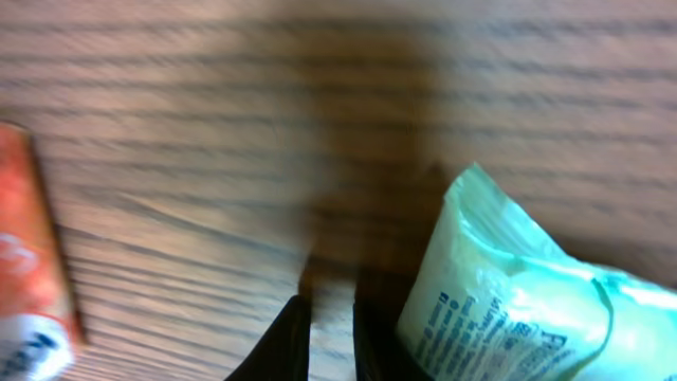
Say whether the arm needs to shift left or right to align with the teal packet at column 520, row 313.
right
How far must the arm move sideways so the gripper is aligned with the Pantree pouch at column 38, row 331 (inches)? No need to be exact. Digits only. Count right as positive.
-3
